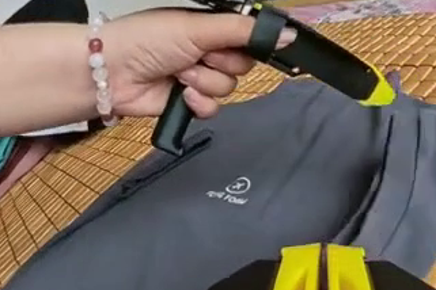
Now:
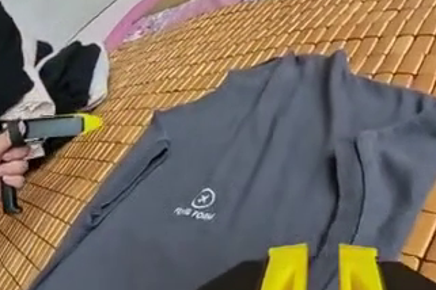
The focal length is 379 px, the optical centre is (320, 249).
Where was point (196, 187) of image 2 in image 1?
[232, 175]
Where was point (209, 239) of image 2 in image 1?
[238, 224]
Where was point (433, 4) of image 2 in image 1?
out of view
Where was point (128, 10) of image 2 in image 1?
hidden
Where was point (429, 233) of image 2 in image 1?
out of view
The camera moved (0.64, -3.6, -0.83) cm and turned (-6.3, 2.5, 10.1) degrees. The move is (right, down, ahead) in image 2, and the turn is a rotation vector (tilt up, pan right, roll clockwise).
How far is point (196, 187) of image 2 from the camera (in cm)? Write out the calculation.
Same point in image 1: (232, 175)
Lens distortion: too large to triangulate
Depth by eye ≈ 38.3 cm
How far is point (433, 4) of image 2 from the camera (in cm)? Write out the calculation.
Same point in image 1: out of view, so can't triangulate
Depth by eye ≈ 41.2 cm
